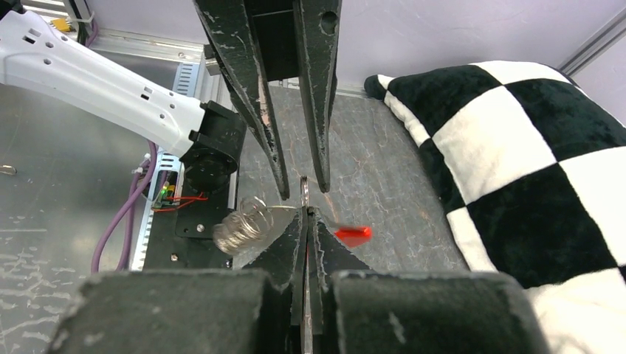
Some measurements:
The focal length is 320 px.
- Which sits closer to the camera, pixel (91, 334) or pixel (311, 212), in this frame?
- pixel (91, 334)
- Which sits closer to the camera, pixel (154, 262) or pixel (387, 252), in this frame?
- pixel (154, 262)
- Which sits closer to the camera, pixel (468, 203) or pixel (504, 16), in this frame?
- pixel (468, 203)
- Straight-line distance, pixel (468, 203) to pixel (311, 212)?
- 48 cm
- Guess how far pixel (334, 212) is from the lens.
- 54 cm
